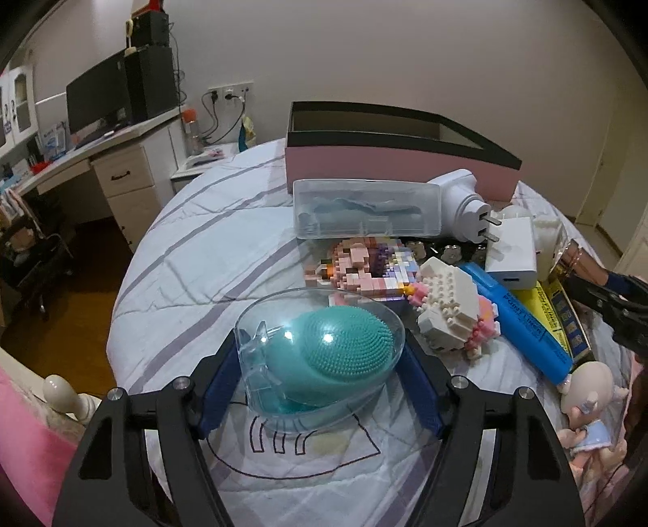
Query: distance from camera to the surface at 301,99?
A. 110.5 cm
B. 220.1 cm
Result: A
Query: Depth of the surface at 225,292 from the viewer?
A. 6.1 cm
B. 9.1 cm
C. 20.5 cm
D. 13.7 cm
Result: D
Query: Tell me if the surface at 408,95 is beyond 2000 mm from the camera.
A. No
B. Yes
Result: A
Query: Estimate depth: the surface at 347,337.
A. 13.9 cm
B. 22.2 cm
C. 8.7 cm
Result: C
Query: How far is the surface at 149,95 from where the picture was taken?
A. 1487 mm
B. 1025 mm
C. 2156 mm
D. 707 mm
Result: D
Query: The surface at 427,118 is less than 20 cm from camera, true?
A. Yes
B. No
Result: B
